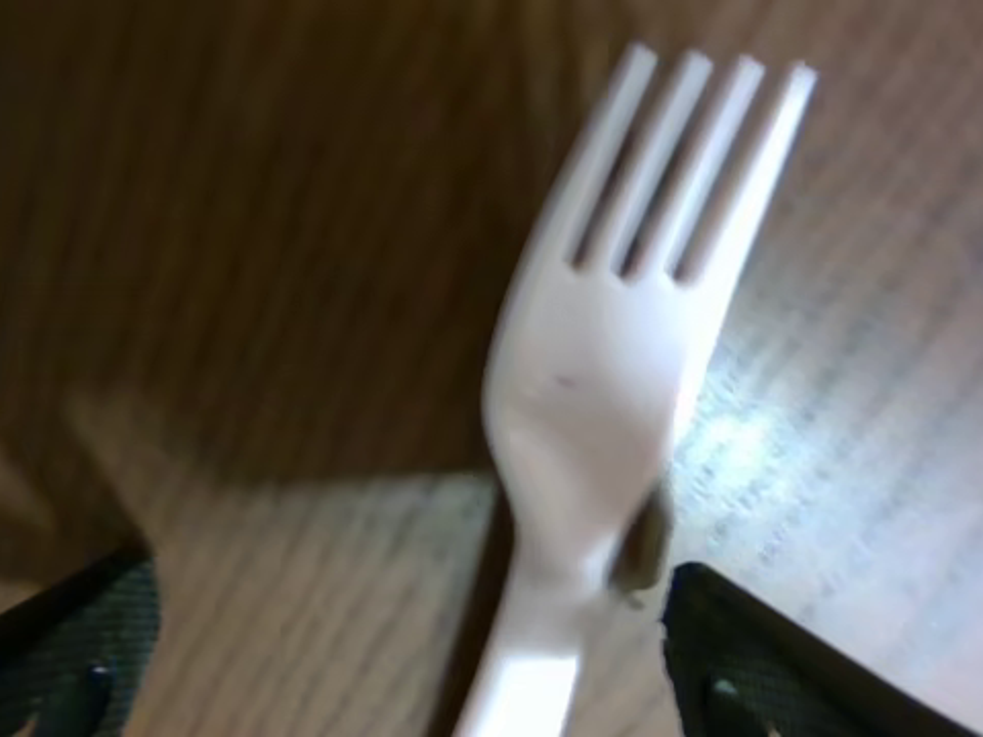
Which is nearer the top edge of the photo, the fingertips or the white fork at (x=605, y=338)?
the white fork at (x=605, y=338)
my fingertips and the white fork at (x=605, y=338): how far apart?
4.7 cm
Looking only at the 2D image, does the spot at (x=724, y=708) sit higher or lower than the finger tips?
lower
